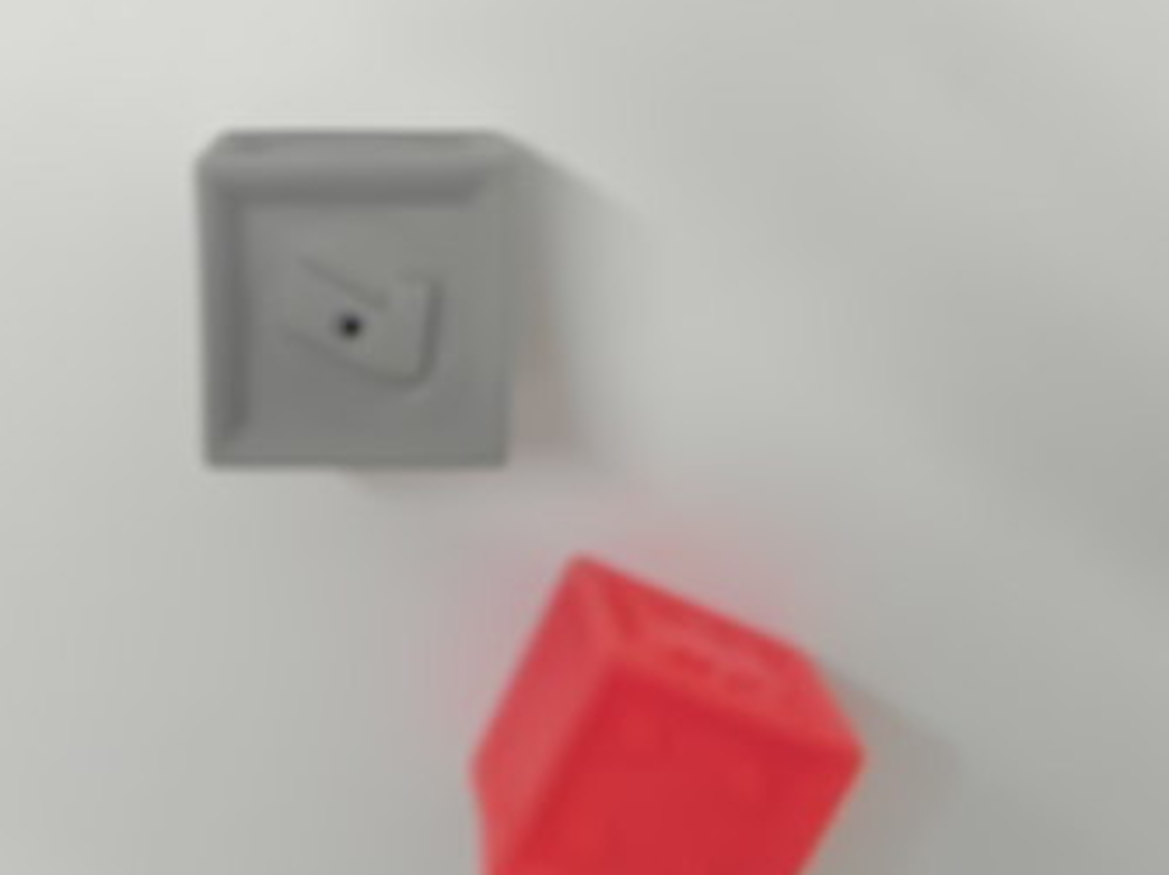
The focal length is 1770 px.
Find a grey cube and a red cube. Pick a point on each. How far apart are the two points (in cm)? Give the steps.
Grey cube: pixel (358, 246), depth ≈ 30.4 cm
Red cube: pixel (670, 757), depth ≈ 32.9 cm
Gap across the image ≈ 10.8 cm
Depth gap = 32.9 - 30.4 = 2.5 cm
Straight-line distance = sqrt(gap across the image^2 + depth gap^2) = sqrt(10.8^2 + 2.5^2) = 11.1 cm
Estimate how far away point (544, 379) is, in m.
0.364
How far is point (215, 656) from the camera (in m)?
0.380
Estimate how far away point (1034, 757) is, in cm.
38.7
